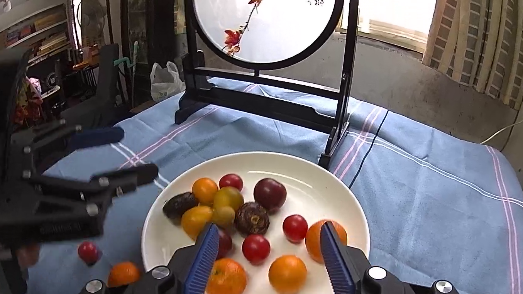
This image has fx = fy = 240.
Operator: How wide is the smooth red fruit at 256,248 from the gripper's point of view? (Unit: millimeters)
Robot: 30
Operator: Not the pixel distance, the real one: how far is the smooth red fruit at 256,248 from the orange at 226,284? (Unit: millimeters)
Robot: 52
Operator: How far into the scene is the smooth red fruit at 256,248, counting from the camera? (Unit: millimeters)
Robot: 232
